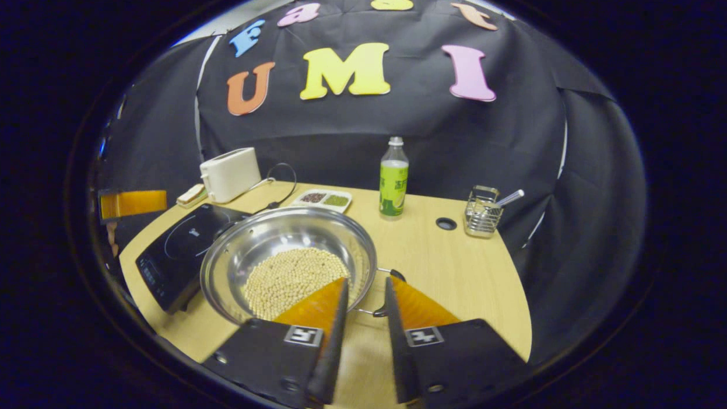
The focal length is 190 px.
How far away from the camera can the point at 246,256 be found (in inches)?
11.02

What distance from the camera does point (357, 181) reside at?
2.405 feet

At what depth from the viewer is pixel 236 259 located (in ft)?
0.861

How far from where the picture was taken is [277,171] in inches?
30.29

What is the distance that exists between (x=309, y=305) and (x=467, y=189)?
0.700 meters

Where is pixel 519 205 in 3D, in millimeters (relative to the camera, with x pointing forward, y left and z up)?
(583, -646, 0)

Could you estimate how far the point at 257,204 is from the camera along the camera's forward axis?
1.705ft

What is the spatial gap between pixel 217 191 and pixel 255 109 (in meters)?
0.454

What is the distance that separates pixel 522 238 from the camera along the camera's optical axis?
2.122ft

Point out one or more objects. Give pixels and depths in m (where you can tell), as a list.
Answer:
- cooktop (178,243)
- pot (294,231): 0.332 m

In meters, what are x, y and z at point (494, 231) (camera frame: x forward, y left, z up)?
(0.351, -0.299, -0.070)

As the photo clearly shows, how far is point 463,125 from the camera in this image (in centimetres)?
52.9

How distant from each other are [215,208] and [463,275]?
607mm

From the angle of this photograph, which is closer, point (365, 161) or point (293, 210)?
point (293, 210)

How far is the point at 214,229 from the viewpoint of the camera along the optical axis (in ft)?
1.038

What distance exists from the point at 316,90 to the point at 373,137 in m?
0.323

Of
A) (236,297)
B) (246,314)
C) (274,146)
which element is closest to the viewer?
(246,314)

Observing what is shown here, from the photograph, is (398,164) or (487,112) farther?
(487,112)
